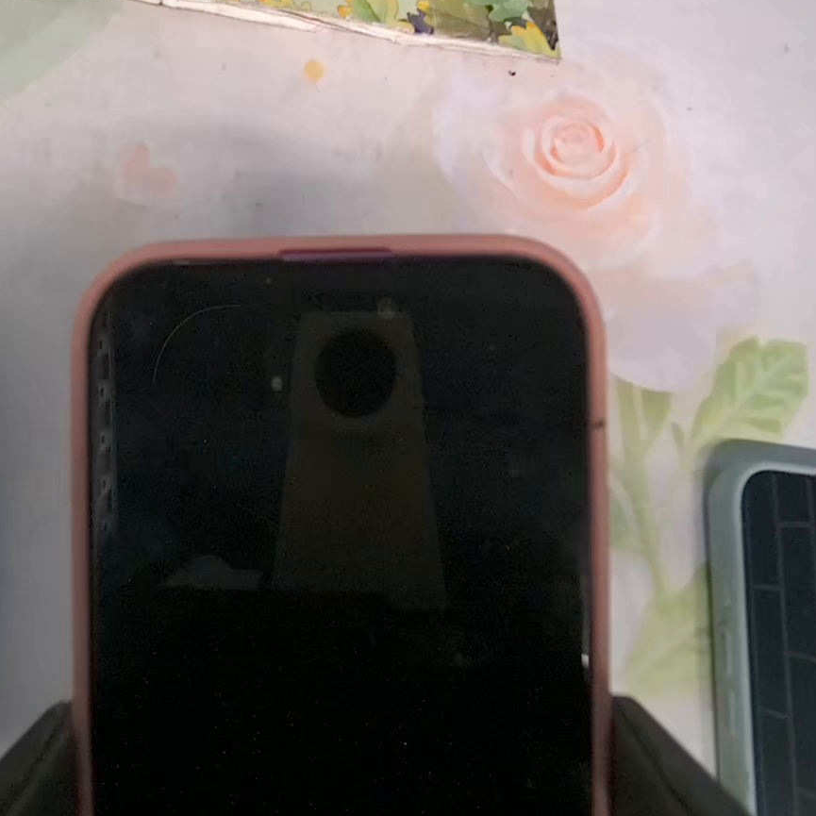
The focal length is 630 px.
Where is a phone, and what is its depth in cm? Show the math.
Position in the image: (276, 395)
Endpoints: (75, 557), (605, 557)
Apparent size = 605 - 75 = 530 px
True size ≈ 6.9 cm
Depth = focal length * true size / apparent size = 630 * 6.9 / 530 = 8.2 cm
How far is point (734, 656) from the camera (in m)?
0.17
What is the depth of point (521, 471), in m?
0.08
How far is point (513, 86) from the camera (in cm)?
20.4
